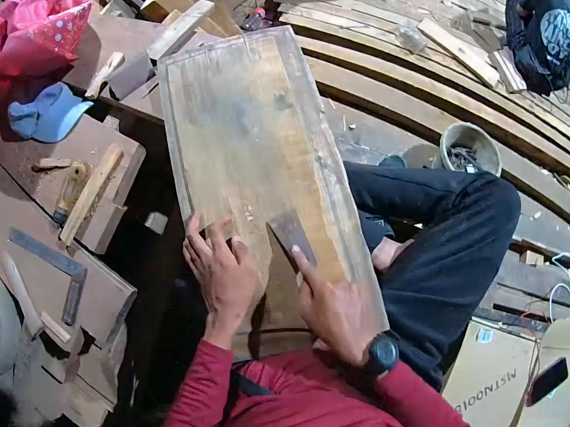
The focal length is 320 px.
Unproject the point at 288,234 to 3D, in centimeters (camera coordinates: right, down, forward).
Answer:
(0.6, 3.2, 48.7)

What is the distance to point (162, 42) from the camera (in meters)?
0.56

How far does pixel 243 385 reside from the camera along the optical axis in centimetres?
43.9

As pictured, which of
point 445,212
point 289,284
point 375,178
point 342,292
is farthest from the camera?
point 375,178

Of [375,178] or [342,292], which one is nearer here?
[342,292]

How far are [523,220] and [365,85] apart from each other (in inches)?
42.14

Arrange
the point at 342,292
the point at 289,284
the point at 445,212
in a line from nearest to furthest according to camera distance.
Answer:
the point at 342,292, the point at 289,284, the point at 445,212

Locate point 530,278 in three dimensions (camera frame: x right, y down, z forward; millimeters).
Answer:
(774, 202, 762)

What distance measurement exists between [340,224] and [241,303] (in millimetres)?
199

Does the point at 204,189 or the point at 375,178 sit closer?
the point at 204,189

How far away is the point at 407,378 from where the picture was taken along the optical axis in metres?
0.38

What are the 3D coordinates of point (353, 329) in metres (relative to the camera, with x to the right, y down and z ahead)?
(0.090, 0.152, 0.389)

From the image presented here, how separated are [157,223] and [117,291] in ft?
0.91

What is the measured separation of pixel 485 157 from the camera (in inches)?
45.70

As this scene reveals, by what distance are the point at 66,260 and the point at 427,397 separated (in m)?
0.64

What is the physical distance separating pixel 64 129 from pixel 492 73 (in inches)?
72.03

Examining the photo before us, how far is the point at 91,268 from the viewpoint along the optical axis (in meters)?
0.48

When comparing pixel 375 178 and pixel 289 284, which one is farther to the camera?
pixel 375 178

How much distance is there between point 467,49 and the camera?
130.5 cm

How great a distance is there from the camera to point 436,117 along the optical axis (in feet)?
4.39

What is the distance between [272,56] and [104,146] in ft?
1.19

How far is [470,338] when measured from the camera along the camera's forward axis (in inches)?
21.51

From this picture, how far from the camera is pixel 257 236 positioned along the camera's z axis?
0.49m
